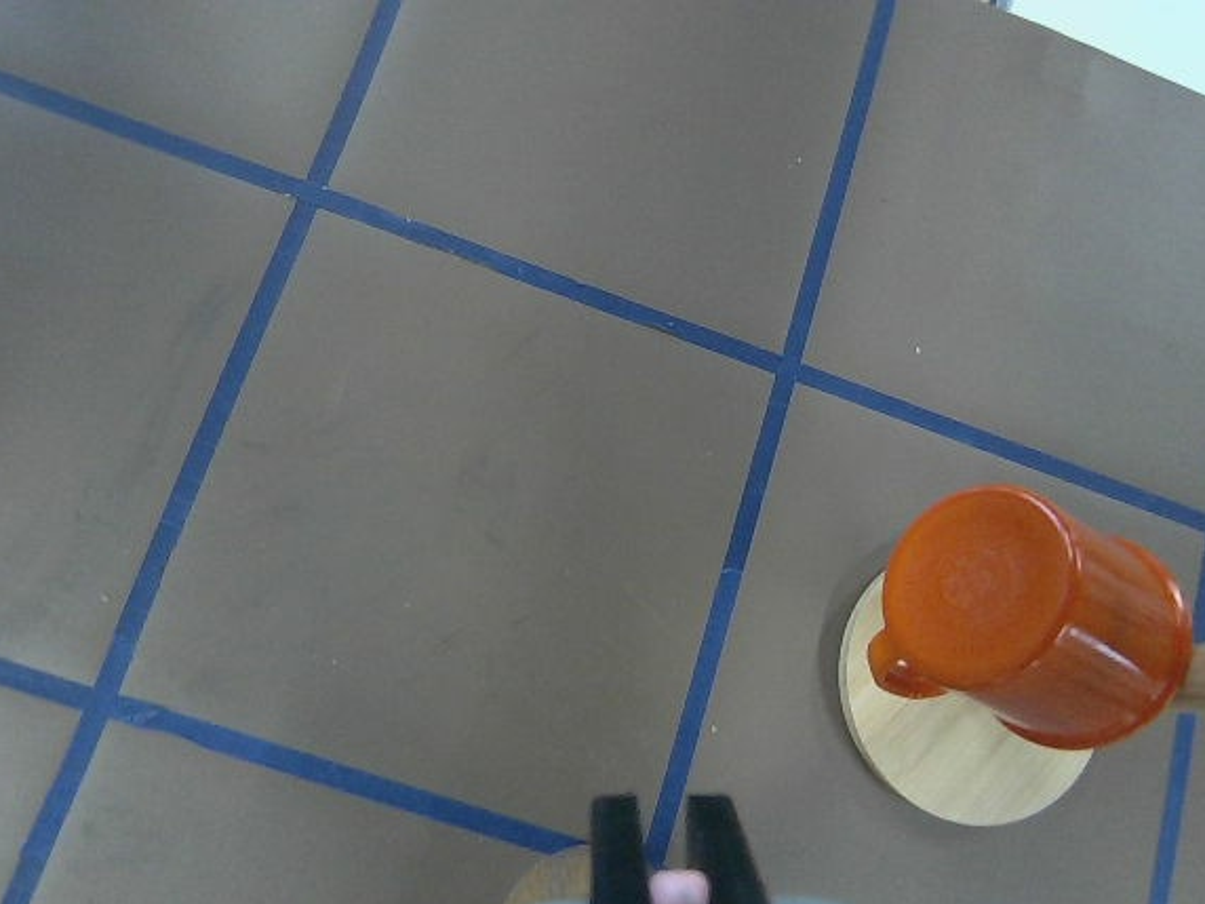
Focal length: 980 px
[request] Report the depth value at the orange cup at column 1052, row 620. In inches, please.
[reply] 11.0 inches.
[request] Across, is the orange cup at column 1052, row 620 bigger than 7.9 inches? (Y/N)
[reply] N
